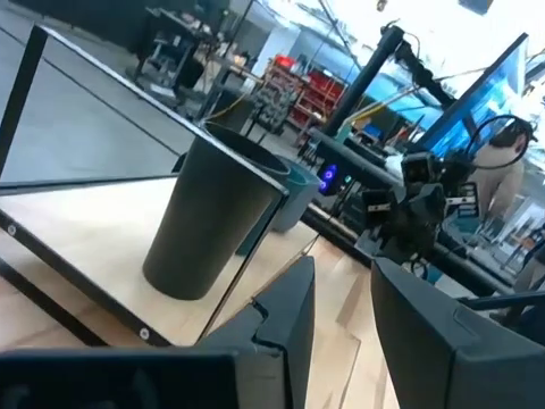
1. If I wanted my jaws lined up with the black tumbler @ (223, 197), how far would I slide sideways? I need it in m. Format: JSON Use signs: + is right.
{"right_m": -0.075}
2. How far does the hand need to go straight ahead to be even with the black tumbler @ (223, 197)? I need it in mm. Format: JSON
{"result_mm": 159}
